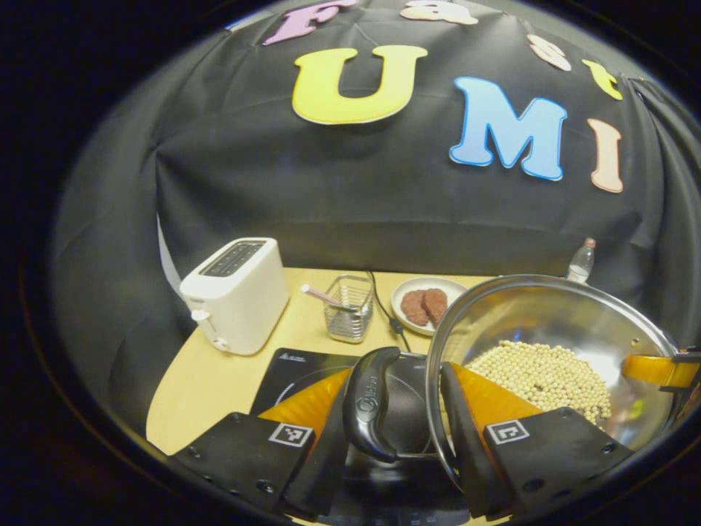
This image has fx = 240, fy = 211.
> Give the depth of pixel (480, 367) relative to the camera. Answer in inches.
Pixel (480, 367) sits about 6.6 inches away.
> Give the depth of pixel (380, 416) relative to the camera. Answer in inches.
Pixel (380, 416) sits about 3.5 inches away.
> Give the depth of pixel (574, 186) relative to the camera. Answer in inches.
Pixel (574, 186) sits about 16.4 inches away.
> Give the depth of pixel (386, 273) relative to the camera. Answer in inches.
Pixel (386, 273) sits about 26.8 inches away.
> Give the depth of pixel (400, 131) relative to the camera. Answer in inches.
Pixel (400, 131) sits about 18.7 inches away.
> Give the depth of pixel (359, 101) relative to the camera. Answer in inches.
Pixel (359, 101) sits about 17.5 inches away.
